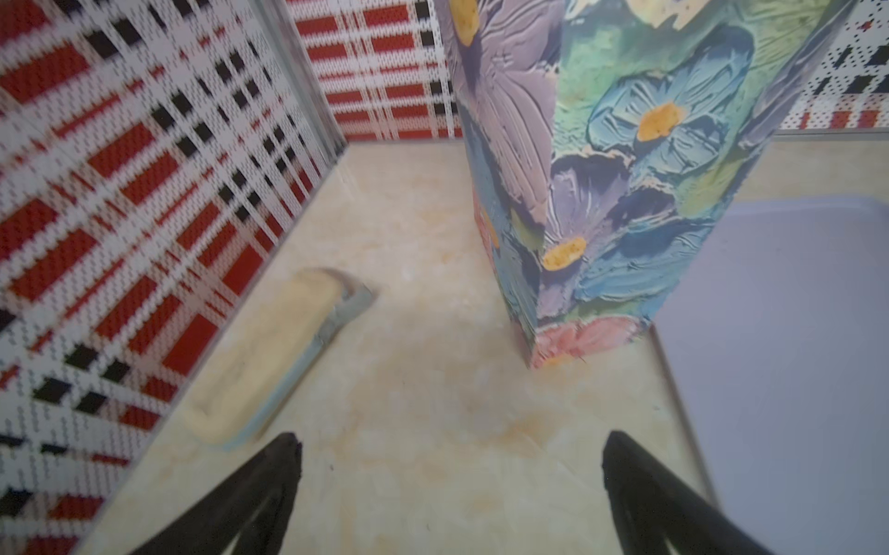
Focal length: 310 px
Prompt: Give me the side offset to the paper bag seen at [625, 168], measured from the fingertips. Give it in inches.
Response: right by 3.1

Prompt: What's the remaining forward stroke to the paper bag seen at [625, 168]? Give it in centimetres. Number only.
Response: 8.3

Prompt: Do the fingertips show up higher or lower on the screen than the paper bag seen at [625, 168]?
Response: lower

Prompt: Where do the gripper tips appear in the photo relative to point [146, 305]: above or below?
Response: below

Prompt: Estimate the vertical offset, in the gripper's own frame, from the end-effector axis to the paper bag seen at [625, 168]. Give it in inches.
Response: up by 2.5

